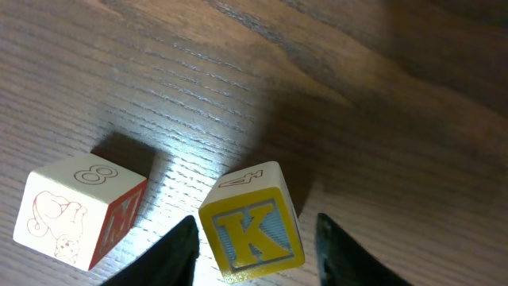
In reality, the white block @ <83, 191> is 1.6 in wide.
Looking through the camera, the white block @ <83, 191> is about 3.5 in away.
